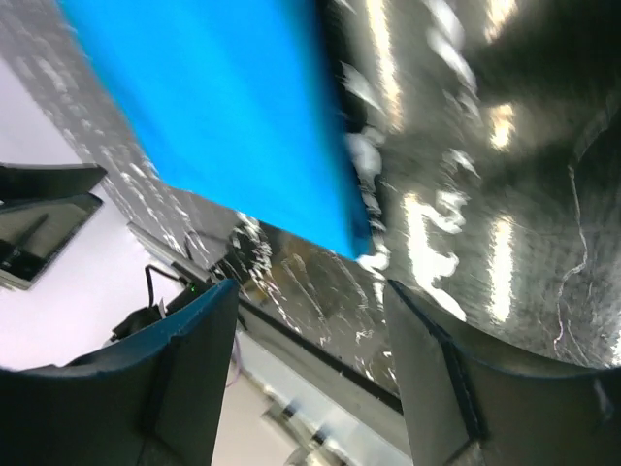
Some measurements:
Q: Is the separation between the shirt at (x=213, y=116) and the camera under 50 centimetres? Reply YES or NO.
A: YES.
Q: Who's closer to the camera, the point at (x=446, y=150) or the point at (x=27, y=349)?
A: The point at (x=446, y=150).
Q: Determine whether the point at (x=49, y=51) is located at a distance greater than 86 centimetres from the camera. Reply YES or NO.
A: NO.
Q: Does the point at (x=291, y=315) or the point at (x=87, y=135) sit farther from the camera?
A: The point at (x=87, y=135).
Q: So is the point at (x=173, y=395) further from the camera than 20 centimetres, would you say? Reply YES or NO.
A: NO.
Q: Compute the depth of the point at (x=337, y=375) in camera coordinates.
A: About 42.5 centimetres.
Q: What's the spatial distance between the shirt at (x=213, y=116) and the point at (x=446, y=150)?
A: About 12.7 centimetres.
